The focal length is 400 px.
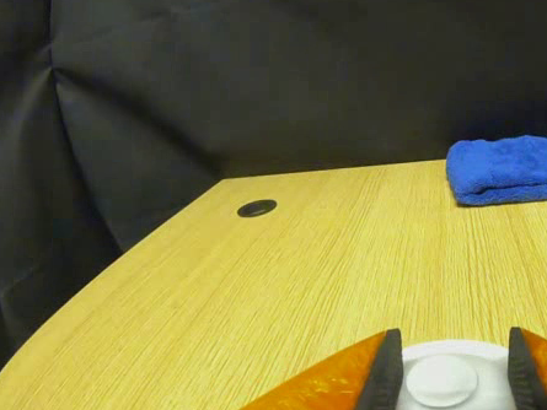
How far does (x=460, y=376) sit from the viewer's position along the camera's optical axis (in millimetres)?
124

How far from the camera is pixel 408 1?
43.2 centimetres

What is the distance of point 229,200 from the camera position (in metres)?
0.631

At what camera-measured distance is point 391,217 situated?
43.1 cm

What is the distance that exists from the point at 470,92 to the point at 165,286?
47.3cm

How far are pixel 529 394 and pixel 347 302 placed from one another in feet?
0.711

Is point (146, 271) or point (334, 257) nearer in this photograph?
point (334, 257)

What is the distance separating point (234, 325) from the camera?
0.311 meters

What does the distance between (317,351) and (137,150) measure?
57.4 centimetres

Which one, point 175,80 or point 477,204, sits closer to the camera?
point 477,204

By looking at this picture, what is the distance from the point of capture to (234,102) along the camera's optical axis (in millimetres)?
624

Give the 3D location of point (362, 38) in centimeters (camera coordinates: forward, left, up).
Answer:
(48.9, -10.5, 25.8)

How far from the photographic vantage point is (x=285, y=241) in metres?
0.446

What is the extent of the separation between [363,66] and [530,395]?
0.515 m

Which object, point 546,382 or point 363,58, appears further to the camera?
point 363,58

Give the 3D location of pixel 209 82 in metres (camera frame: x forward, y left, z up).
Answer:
(0.618, 0.118, 0.216)

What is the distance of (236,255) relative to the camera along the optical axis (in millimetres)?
438

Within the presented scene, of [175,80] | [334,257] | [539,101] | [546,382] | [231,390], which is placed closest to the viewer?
[546,382]

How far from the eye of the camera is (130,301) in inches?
15.06

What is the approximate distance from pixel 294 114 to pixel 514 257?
16.37 inches

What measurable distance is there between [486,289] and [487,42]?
0.376 meters

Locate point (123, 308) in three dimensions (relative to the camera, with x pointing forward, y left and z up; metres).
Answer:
(0.371, 0.163, -0.115)

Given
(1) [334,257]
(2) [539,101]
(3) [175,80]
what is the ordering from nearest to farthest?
(1) [334,257] < (2) [539,101] < (3) [175,80]
